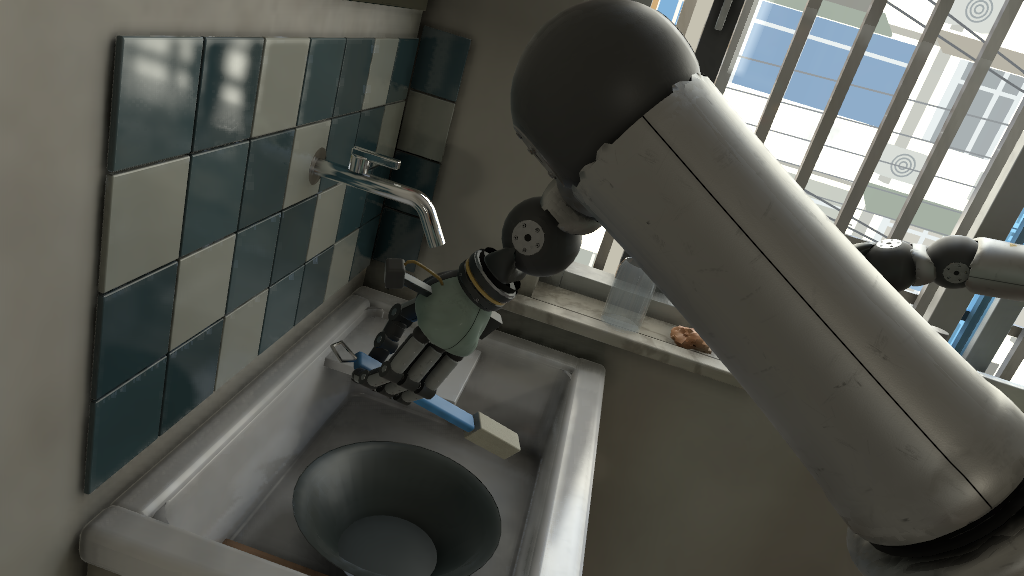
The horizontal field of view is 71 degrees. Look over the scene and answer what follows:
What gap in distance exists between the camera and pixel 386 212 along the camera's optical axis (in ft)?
4.109

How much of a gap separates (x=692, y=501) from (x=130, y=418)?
3.300 ft

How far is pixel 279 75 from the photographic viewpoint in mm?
728

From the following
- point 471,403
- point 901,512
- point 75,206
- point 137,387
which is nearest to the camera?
point 901,512

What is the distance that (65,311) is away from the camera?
1.765 feet

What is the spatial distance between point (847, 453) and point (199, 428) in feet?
2.334

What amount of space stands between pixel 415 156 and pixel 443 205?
9.5cm

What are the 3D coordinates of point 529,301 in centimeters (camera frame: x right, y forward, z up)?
(3.0, 124.2, -2.3)

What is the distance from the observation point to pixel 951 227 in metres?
11.495

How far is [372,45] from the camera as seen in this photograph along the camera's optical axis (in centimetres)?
95.2

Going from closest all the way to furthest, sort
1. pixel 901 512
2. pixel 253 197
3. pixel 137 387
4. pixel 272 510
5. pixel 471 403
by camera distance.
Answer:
pixel 901 512, pixel 137 387, pixel 253 197, pixel 272 510, pixel 471 403

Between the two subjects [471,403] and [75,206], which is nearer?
[75,206]

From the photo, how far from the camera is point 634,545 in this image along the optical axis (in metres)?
1.394

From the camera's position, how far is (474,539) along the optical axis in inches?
37.70

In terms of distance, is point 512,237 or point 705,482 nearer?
point 512,237

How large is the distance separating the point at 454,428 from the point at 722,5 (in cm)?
85.1

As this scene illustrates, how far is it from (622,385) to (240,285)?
72.3 cm

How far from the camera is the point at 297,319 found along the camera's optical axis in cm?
101.1

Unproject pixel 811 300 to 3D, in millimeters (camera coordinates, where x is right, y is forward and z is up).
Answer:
(133, 320, -6)

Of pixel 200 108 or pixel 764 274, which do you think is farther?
pixel 200 108

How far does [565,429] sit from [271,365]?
418 millimetres

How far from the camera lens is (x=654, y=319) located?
1331 millimetres

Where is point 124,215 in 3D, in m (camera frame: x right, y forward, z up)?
(-0.300, 0.557, 0.056)
